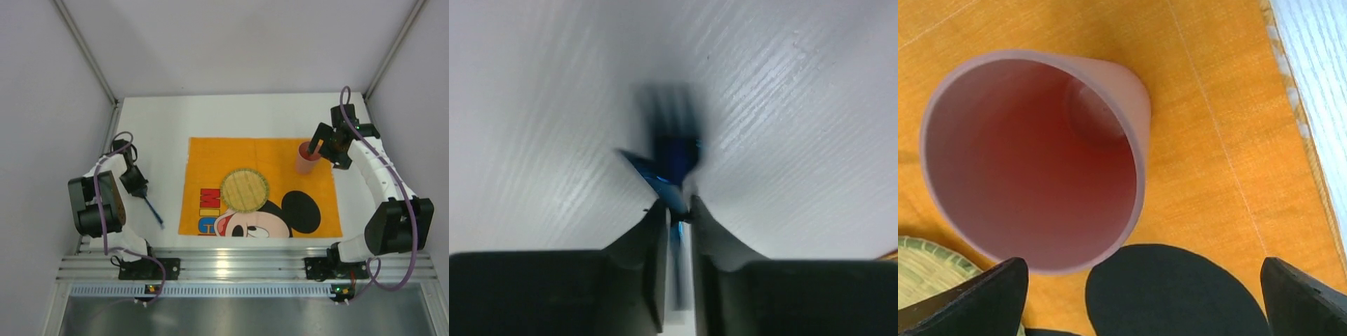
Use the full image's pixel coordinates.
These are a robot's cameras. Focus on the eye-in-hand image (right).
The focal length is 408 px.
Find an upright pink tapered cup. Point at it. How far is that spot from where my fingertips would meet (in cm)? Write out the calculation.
Where the fingertips would meet: pixel (1142, 263), depth ≈ 14.9 cm
Upright pink tapered cup: pixel (1034, 158), depth ≈ 21.5 cm
Forward = object depth − fingertip depth = 21.5 − 14.9 = 6.6 cm
Right of the fingertips ≈ -5.9 cm
Down from the fingertips ≈ -4.6 cm
Distance = √(forward² + right² + down²) = √(6.6² + (-5.9)² + (-4.6)²) = 10.0 cm
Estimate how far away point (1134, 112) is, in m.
0.17
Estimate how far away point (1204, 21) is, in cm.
23.6
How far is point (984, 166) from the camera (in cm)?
18.0
